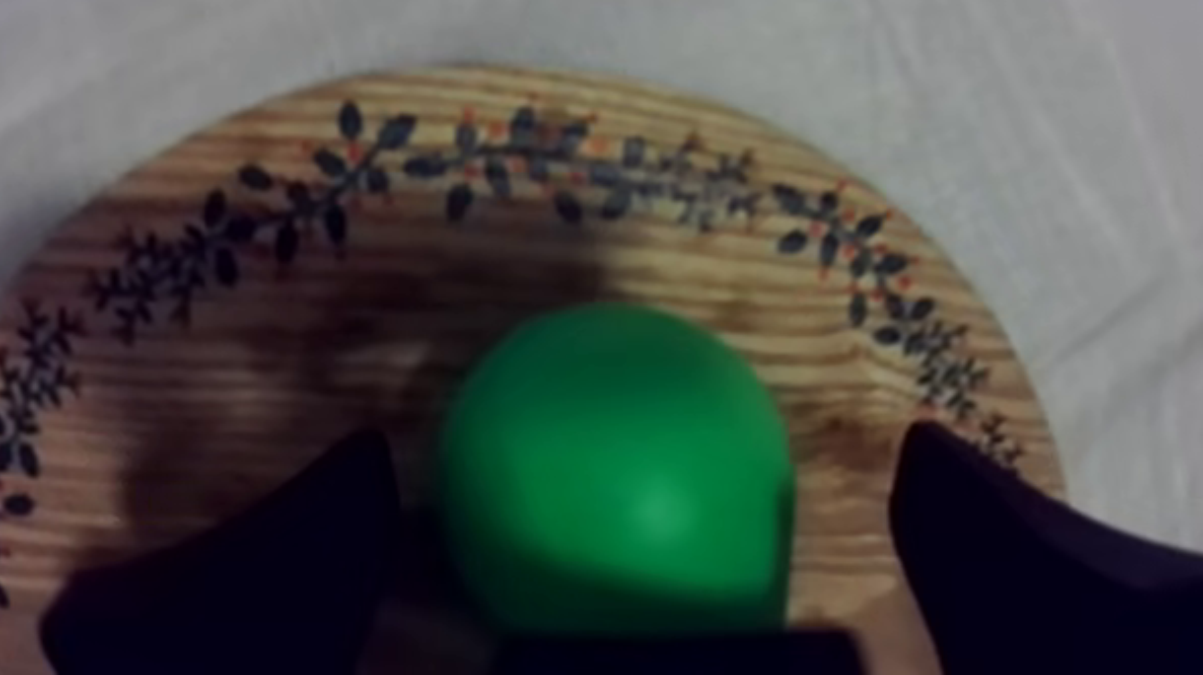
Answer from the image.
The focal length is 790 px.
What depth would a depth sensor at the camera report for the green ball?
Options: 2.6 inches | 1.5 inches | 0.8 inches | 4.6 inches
4.6 inches
